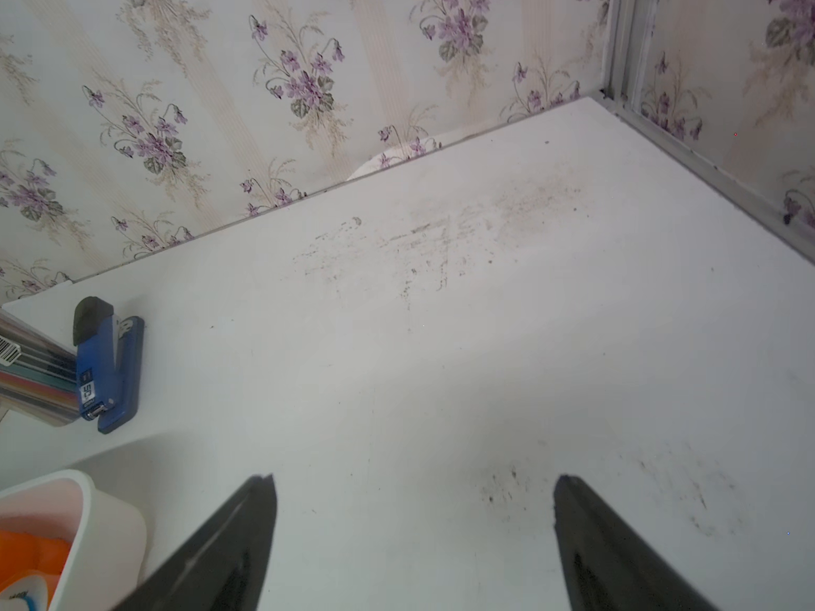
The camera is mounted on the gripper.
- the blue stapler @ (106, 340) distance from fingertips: 440 mm
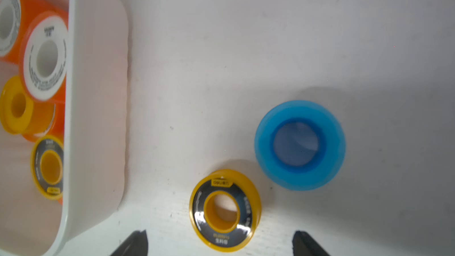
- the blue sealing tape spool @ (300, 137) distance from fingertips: 92 mm
